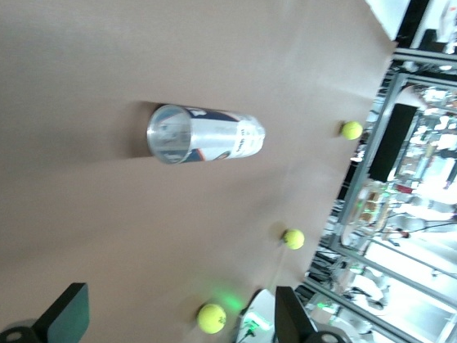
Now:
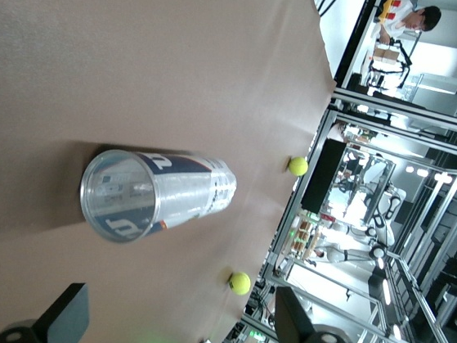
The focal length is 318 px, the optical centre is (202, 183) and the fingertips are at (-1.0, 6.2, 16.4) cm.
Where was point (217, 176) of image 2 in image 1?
[244, 126]
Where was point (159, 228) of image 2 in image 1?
[198, 158]
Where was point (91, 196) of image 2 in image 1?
[155, 138]
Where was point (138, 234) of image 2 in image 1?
[180, 159]
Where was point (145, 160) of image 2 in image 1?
[186, 111]
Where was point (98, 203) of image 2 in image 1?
[159, 143]
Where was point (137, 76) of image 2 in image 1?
[180, 56]
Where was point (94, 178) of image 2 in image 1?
[156, 126]
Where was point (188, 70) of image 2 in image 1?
[219, 48]
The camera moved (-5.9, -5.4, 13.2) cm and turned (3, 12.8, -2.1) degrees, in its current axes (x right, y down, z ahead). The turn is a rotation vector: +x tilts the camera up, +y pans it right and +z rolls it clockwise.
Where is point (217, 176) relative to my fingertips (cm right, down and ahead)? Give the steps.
Same point in image 1: (244, 126)
Lens distortion: small
With the camera's turn undone = (244, 126) rotated by (-3, -12.8, 2.1) degrees = (174, 144)
Parallax in x = 174 - 217 = -43 px
Pixels from centre = 174 - 202 = -28 px
Depth = (focal length * move right - pixels from centre * move ahead) / parallax = (318 * (-5.9) - (-28) * 13.2) / (-43) = (-1876.2 - (-369.6)) / (-43) = -1506.6 / (-43) = 35.0 cm
Right of the camera = (x - centre x) * depth / focal length = (217 - 202) * 35.0 / 318 = 1.7 cm
Down from the camera = (y - centre y) * depth / focal length = (176 - 183) * 35.0 / 318 = -0.8 cm
Offset = (right, down, depth) - fingertips = (1.7, -0.8, 35.0) - (-1.0, 6.2, 16.4) = (2.7, -7.0, 18.6) cm
Between the fingers? no
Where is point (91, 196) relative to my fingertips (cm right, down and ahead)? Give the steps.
Same point in image 1: (155, 138)
Lens distortion: small
With the camera's turn undone = (155, 138) rotated by (-3, -12.8, 2.1) degrees = (81, 150)
Parallax in y = 150 - 196 = -46 px
Pixels from centre = 150 - 183 = -33 px
Depth = (focal length * move down - pixels from centre * move ahead) / parallax = (318 * (-5.4) - (-33) * 13.2) / (-46) = (-1717.2 - (-435.6)) / (-46) = -1281.6 / (-46) = 27.9 cm
Right of the camera = (x - centre x) * depth / focal length = (91 - 202) * 27.9 / 318 = -9.7 cm
Down from the camera = (y - centre y) * depth / focal length = (196 - 183) * 27.9 / 318 = 1.1 cm
Offset = (right, down, depth) - fingertips = (-9.7, 1.1, 27.9) - (-1.0, 6.2, 16.4) = (-8.7, -5.1, 11.5) cm
Between the fingers? no
